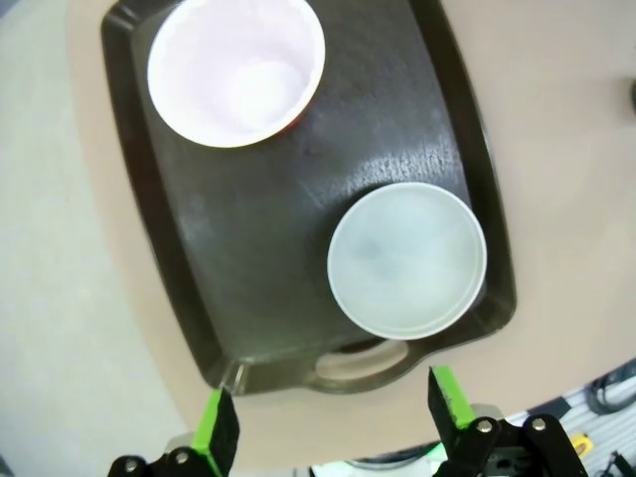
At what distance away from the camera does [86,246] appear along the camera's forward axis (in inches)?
12.02

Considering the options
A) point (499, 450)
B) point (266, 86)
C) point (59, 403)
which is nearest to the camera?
point (499, 450)

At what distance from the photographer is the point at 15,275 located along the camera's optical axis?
0.31 meters

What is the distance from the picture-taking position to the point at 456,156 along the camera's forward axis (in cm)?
27.2

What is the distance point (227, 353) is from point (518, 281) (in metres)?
0.29

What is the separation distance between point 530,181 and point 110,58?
15.37 inches

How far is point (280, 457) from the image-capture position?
1.168 feet

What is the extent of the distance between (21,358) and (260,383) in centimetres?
32.5

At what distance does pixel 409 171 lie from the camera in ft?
0.90

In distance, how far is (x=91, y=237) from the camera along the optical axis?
303mm

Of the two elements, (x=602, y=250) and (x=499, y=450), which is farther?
(x=602, y=250)

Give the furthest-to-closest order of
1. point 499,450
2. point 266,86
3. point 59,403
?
point 59,403
point 266,86
point 499,450

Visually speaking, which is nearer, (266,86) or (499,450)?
(499,450)

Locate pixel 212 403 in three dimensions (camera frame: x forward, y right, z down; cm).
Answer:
(11.8, -3.5, 5.7)

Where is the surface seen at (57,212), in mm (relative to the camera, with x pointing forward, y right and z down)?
(296, -251, -34)

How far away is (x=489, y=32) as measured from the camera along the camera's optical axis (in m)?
0.25

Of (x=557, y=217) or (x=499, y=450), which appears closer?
(x=499, y=450)

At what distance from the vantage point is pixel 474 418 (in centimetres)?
8.9

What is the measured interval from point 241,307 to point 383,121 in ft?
0.65

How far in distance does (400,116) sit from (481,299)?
0.17m

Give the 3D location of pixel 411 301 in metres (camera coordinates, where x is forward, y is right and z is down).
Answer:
(0.277, 0.081, 0.044)

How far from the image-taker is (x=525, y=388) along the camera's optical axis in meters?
0.32

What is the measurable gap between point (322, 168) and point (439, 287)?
13.2 cm
